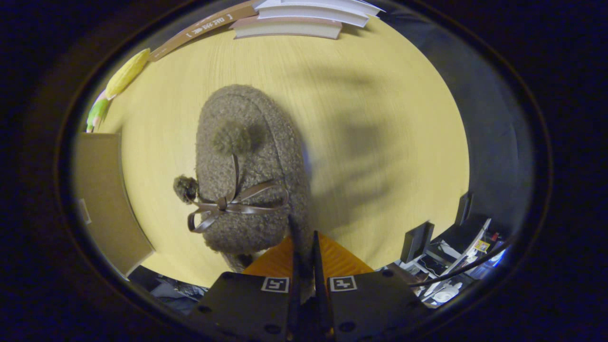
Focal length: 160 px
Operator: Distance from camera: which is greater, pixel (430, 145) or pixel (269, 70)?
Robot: pixel (430, 145)
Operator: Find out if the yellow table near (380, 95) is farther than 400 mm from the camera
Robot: nope
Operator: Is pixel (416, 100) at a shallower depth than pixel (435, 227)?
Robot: yep
